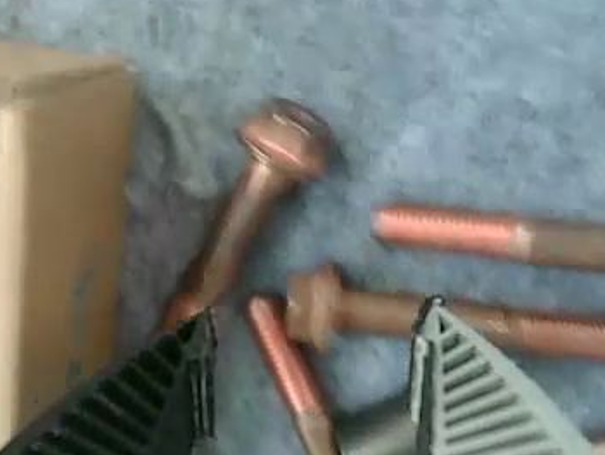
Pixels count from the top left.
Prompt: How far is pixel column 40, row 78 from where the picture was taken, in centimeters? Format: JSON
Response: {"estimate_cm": 12.6}

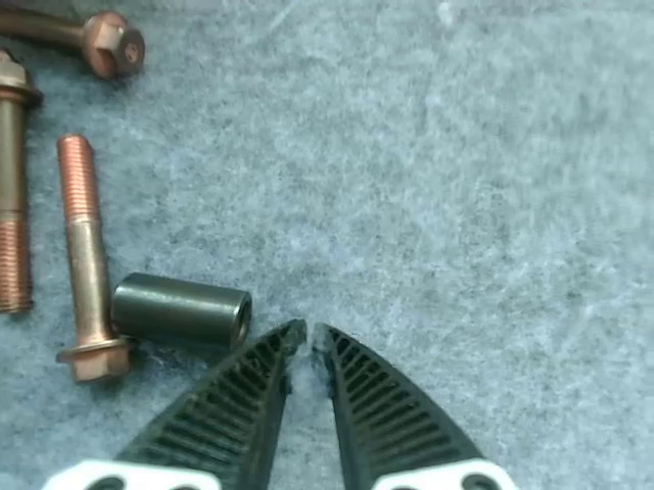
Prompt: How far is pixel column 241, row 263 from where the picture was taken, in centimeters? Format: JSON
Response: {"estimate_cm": 14.0}

